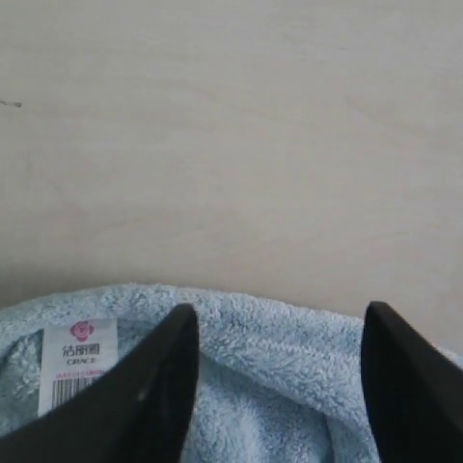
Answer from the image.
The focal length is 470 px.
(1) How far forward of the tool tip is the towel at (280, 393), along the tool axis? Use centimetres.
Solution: It's 7.5 cm.
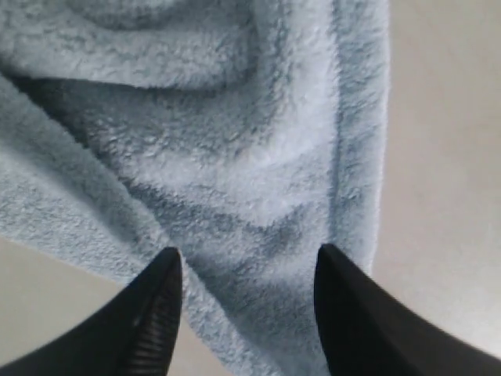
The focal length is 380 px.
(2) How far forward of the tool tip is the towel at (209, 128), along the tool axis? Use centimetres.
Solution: It's 3.5 cm.
